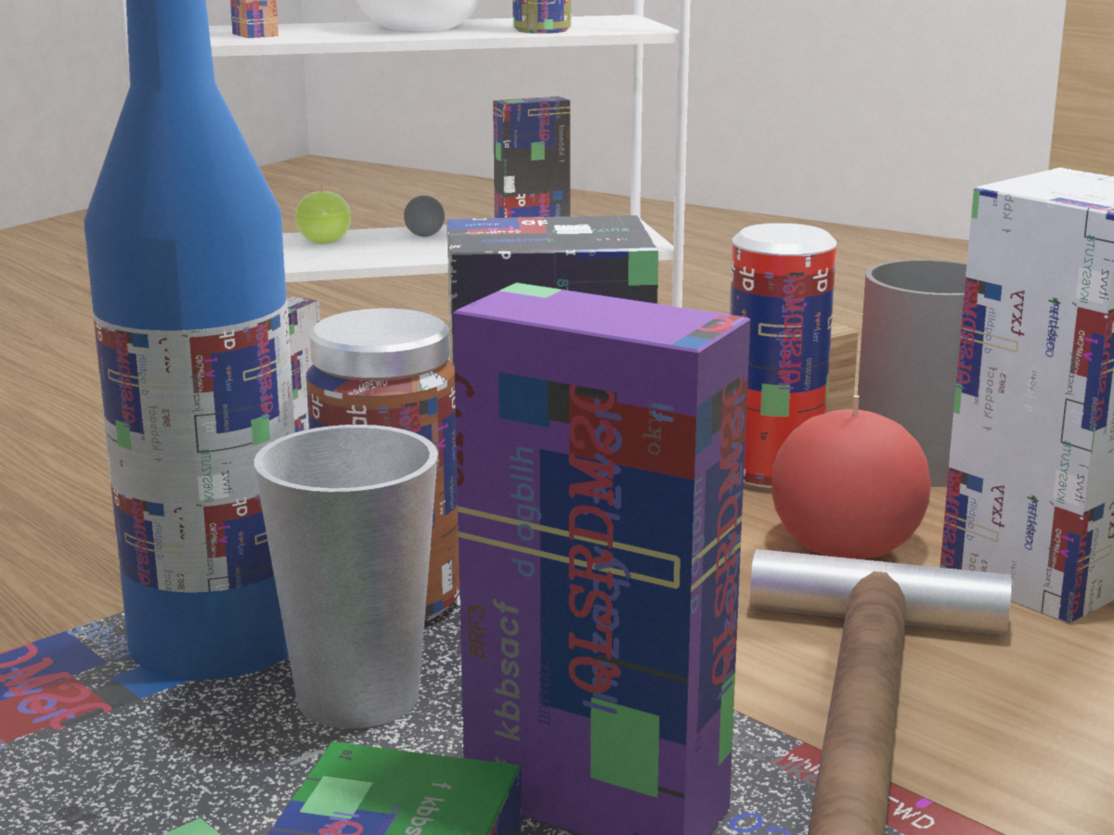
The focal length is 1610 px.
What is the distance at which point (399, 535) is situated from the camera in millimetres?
597

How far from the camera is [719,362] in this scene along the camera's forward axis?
0.49 metres

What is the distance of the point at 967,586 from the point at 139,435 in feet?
1.15

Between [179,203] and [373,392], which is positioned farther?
[373,392]

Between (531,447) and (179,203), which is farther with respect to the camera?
(179,203)

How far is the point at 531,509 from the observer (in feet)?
1.73

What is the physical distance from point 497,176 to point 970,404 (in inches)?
53.68

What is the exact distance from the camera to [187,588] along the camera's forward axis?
0.65 m

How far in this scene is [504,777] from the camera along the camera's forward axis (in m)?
0.54

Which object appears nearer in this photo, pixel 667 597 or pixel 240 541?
pixel 667 597

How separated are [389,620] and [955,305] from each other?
0.36 m

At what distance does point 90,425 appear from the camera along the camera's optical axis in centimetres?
298.7

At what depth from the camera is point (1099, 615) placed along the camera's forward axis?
2.341ft

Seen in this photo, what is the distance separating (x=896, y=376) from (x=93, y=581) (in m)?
1.77

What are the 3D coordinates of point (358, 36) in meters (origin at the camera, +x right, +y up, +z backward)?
(-0.232, 0.447, -1.884)

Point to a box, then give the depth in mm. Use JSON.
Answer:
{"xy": [601, 553], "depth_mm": 517}

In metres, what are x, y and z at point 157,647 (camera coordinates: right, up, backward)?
(-0.164, -0.094, -0.661)

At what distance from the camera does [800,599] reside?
0.70m

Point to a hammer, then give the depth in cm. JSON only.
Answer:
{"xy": [871, 660], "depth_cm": 62.3}
